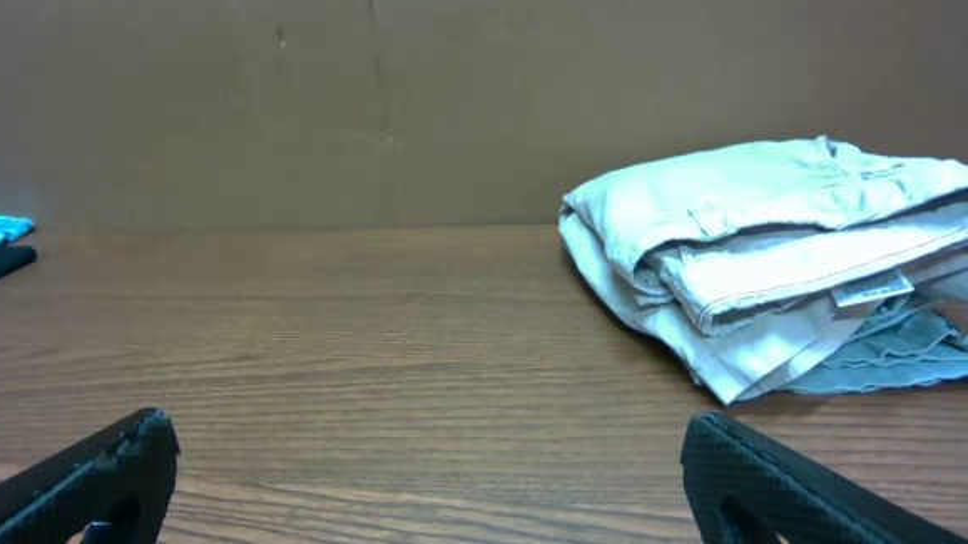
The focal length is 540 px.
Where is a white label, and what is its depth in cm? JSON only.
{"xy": [888, 283], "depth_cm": 31.4}
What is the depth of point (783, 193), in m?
0.376
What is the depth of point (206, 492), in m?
0.319
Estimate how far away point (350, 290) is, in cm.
52.4
